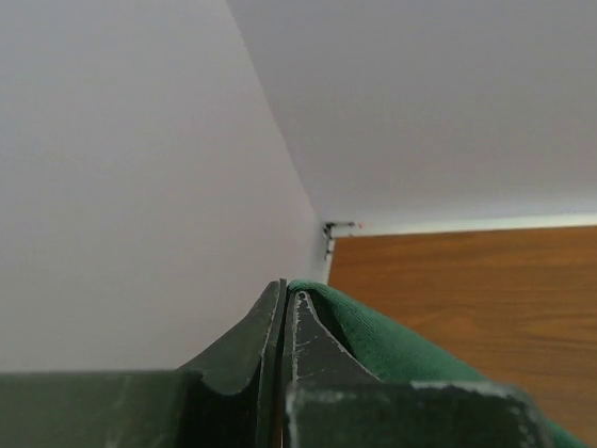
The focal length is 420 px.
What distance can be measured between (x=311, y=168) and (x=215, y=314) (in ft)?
0.993

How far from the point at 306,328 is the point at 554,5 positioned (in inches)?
18.97

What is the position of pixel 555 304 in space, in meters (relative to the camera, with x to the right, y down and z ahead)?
(0.330, 0.103, 0.517)

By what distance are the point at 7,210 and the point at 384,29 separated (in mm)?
412

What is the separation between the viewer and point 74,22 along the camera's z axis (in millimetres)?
299

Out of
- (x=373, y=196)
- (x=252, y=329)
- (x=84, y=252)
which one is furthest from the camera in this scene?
(x=373, y=196)

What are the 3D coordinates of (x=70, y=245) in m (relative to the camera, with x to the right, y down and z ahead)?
(-0.156, 0.015, 0.289)

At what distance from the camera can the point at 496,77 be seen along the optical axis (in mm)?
485

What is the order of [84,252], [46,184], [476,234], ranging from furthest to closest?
[476,234] > [84,252] > [46,184]

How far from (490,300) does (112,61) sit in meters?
0.516

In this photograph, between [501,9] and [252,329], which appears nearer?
[252,329]

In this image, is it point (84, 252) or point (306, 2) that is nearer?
point (84, 252)

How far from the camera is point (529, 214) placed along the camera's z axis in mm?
630

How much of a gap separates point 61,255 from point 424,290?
1.535 ft

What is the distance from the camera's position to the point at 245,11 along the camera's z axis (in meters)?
0.492

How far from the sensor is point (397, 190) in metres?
0.655

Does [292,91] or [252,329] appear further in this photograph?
[292,91]

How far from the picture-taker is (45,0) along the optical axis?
280mm

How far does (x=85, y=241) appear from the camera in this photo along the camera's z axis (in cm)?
30.0

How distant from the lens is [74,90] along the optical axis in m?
0.297

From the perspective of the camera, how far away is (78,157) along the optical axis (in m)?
0.297

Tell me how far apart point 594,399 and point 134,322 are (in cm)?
47.9

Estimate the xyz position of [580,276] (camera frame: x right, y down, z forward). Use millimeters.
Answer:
(371, 69, 529)
